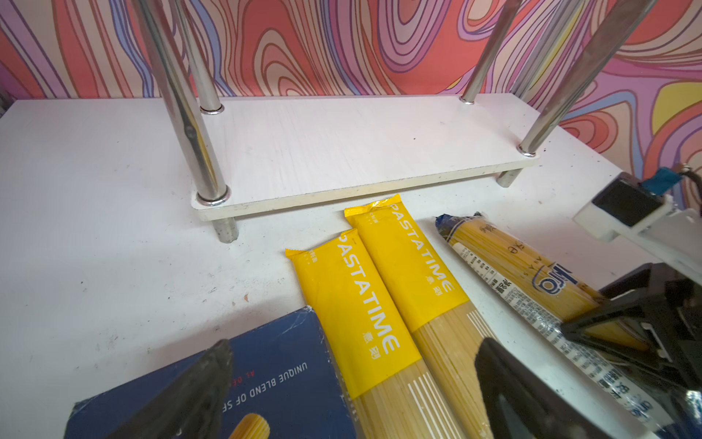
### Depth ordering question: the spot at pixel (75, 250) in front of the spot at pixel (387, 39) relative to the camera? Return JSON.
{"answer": true}

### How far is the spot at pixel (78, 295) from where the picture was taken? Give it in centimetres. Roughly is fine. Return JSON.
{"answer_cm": 23}

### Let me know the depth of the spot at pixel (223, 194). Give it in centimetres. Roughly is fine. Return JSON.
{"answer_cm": 25}

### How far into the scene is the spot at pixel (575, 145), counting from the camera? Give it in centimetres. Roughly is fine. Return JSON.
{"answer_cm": 60}

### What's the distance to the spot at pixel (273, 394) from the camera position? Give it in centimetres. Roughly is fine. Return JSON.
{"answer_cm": 15}

